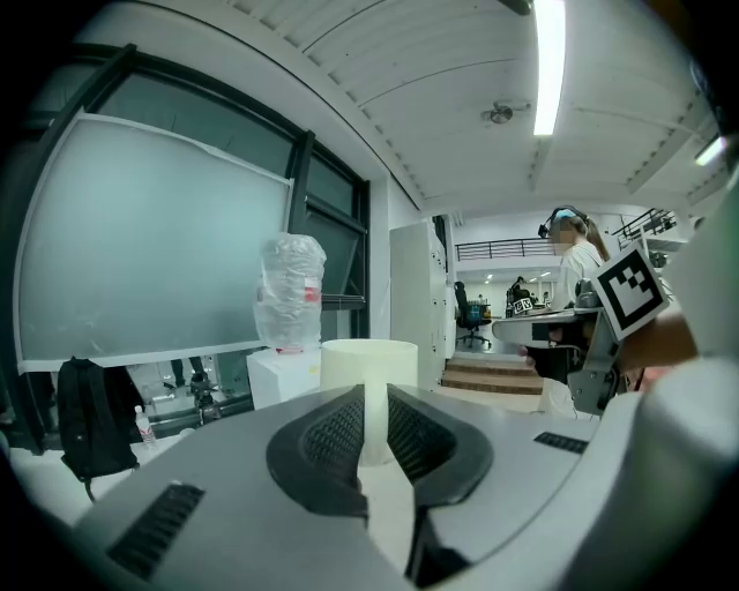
Prompt: What's the 3D distance the dispenser at pixel column 289, row 358 to the cup wall at pixel column 371, row 380?
A. 1.18 m B. 0.79 m C. 0.36 m D. 0.53 m
Response: D

Prompt: Need depth of the dispenser at pixel column 289, row 358 from the camera.
A. 0.35 m B. 0.23 m C. 0.53 m
Response: C

Prompt: Say whether the cup wall at pixel column 371, row 380 is located less than 0.19 m from the camera that shot this.
A. No B. Yes
Response: B

